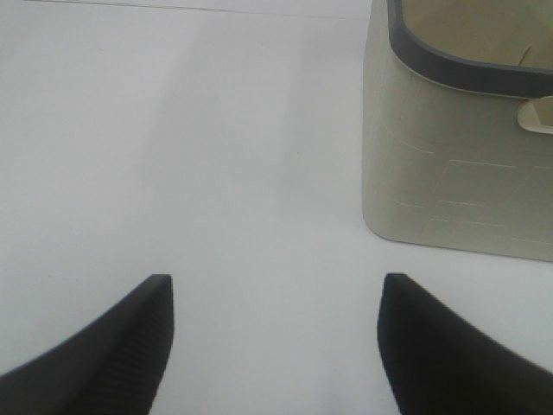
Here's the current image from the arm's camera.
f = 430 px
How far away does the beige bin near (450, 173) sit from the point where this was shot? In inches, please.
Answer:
Approximately 13.3 in
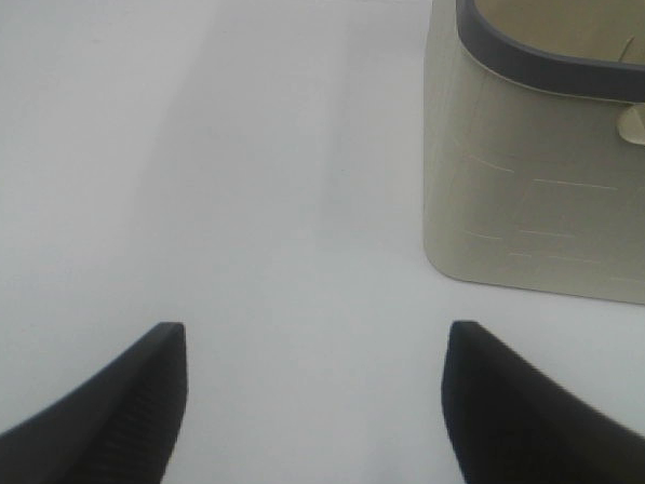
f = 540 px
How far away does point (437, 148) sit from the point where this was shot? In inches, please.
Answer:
Approximately 15.6 in
